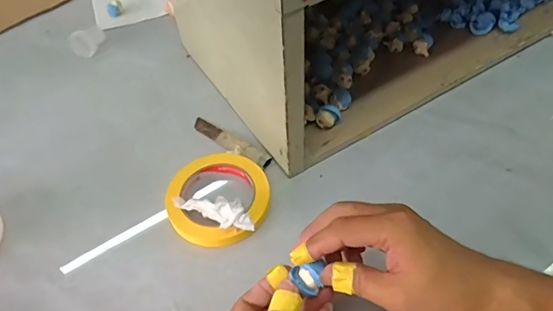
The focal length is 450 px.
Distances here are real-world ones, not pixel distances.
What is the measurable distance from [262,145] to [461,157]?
22.5 centimetres

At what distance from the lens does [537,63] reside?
593mm

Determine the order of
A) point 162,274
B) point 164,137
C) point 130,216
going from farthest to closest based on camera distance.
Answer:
point 164,137 → point 130,216 → point 162,274

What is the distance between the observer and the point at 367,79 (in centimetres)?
57.1

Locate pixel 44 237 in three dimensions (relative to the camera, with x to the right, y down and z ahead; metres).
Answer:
(-0.243, 0.087, 0.476)

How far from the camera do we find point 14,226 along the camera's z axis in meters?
0.481

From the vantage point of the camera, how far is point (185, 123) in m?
0.568

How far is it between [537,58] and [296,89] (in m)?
0.384

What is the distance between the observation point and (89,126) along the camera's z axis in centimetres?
57.5

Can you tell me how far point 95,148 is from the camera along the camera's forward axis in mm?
556

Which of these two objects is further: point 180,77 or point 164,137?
point 180,77

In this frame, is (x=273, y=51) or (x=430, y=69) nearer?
(x=273, y=51)

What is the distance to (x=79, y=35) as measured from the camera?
2.100 feet

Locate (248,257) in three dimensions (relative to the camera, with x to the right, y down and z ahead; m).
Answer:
(-0.028, 0.103, 0.456)

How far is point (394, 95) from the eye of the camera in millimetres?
566

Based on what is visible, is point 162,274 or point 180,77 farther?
point 180,77

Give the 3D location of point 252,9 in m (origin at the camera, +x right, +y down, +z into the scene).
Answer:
(-0.020, -0.124, 0.384)

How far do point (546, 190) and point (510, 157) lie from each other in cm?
4.9

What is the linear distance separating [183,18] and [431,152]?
13.97 inches

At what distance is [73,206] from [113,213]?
0.047 metres

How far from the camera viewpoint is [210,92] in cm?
60.0

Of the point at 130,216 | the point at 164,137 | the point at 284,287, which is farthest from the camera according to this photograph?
the point at 164,137

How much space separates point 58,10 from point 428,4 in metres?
0.572
